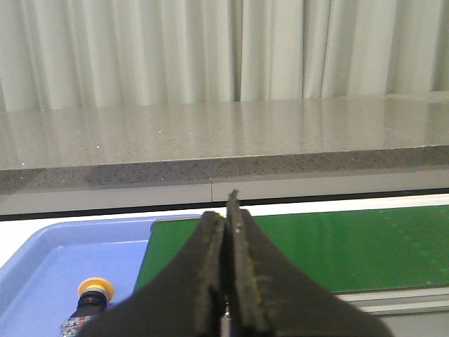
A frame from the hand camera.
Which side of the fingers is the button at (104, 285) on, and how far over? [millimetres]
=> Approximately 131 millimetres left.
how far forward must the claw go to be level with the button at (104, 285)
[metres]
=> The button at (104, 285) is 0.217 metres ahead.
